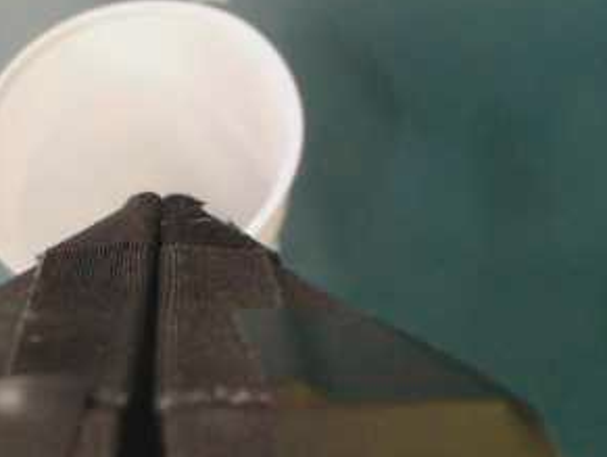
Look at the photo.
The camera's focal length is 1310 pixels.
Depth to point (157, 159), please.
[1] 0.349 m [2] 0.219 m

1

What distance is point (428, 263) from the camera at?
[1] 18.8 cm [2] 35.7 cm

2

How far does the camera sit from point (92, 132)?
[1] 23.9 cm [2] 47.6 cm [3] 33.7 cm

3

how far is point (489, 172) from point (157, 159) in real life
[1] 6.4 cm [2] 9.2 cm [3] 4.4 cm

2

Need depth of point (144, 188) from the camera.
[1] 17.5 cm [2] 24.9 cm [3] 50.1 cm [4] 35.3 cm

4

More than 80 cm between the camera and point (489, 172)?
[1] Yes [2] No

2

